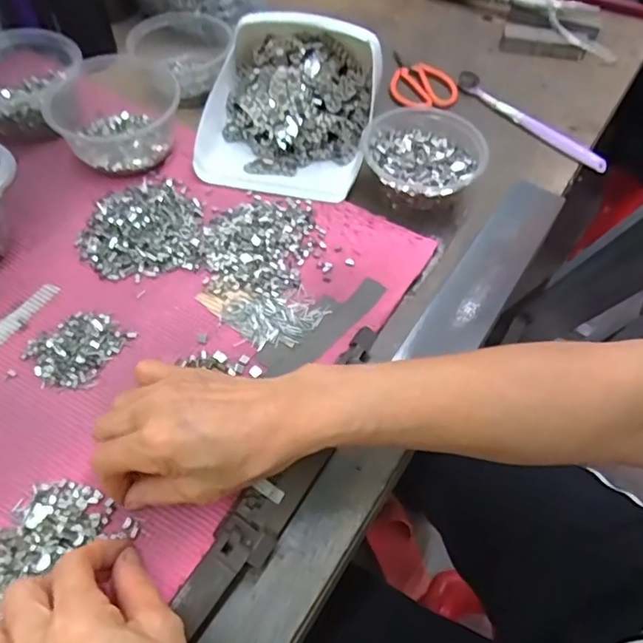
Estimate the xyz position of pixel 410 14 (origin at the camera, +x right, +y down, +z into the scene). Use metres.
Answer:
(0.115, -0.398, 0.715)

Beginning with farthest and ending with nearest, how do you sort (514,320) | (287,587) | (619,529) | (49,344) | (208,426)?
(514,320), (619,529), (49,344), (287,587), (208,426)

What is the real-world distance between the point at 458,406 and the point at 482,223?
0.232m

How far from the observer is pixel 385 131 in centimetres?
50.1

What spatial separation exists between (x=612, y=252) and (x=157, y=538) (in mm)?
778

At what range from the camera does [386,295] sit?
43.6cm

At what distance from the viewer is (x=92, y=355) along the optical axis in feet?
1.295

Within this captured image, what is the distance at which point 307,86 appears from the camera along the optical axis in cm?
51.1

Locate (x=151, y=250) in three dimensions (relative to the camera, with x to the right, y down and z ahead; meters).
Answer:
(-0.137, -0.057, 0.445)

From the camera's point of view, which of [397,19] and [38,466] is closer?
[38,466]

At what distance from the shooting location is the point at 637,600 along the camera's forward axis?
42.4 cm

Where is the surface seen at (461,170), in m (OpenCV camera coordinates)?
(0.121, -0.130, 0.477)

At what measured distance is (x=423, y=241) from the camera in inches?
18.43

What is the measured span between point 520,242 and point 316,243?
17.4 centimetres

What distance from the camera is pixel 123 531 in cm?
33.2

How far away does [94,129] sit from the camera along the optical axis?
0.521 meters

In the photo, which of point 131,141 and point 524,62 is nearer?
point 131,141

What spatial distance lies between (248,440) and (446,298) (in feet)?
0.726

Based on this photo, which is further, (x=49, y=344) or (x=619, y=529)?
(x=619, y=529)

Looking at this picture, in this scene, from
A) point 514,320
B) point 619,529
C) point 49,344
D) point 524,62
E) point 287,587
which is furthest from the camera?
point 514,320

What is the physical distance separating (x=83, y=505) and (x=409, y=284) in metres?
0.281

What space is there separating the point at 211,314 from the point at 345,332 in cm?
10.4

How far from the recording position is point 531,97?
2.083 feet
